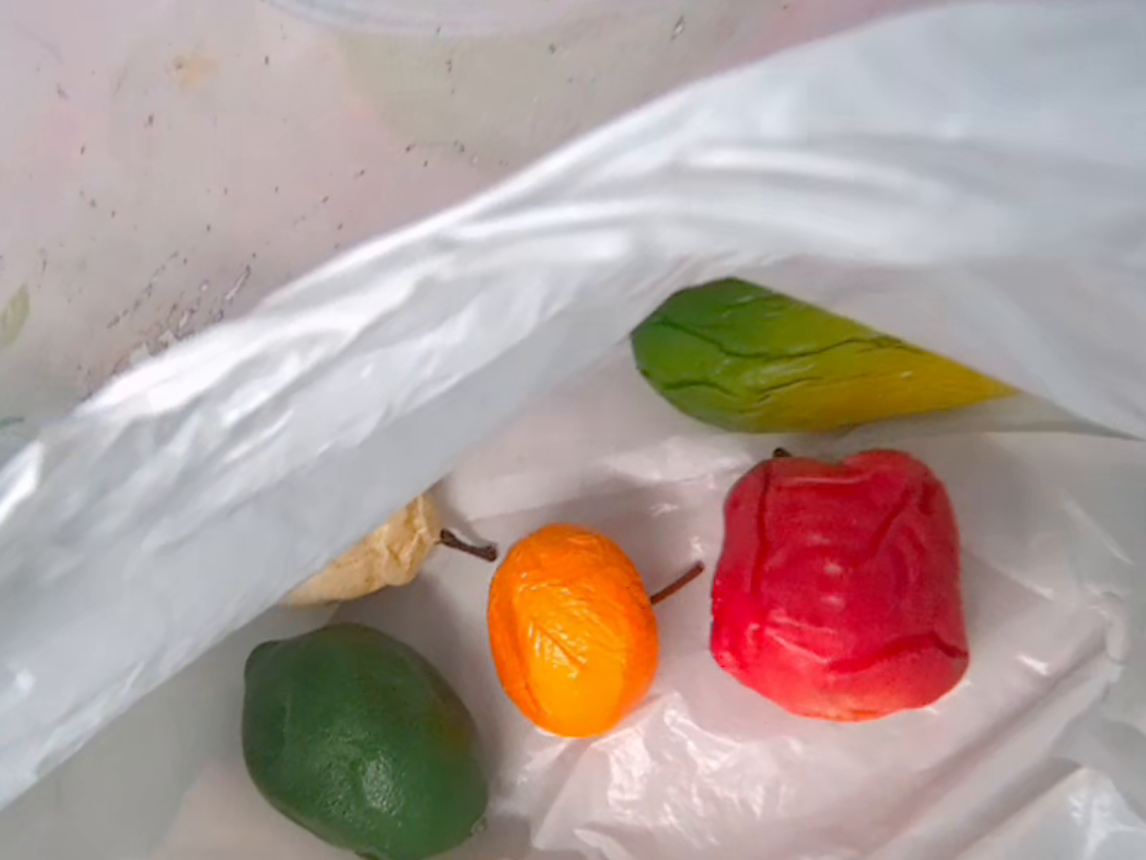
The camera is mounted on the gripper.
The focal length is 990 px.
**With fingers that open to 1.7 in, is the red fruit @ x=837, y=634 too wide for the gripper to close around it? Return a boolean.**
true

**which direction does the red fruit @ x=837, y=634 need to be dragged to reach the green avocado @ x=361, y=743, right or left?**
left

